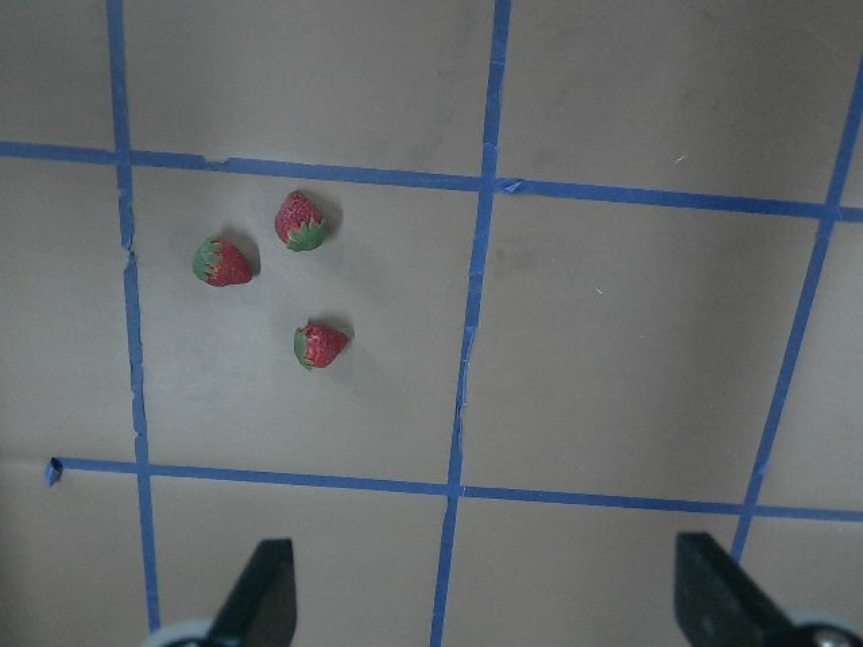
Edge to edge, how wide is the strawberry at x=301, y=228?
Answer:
34 mm.
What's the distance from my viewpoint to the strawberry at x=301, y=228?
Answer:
401 mm.
